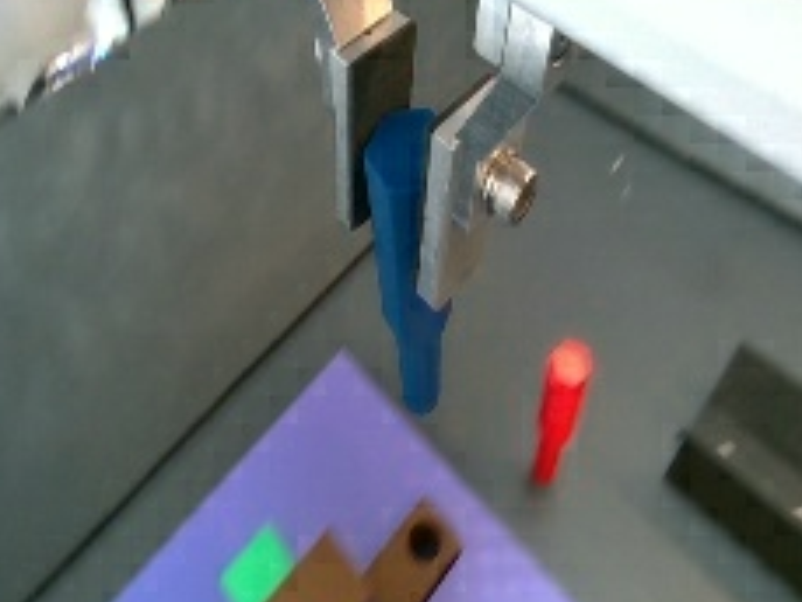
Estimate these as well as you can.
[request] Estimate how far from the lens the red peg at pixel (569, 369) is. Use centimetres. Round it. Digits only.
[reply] 31
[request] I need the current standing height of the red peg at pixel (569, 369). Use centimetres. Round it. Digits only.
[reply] 10
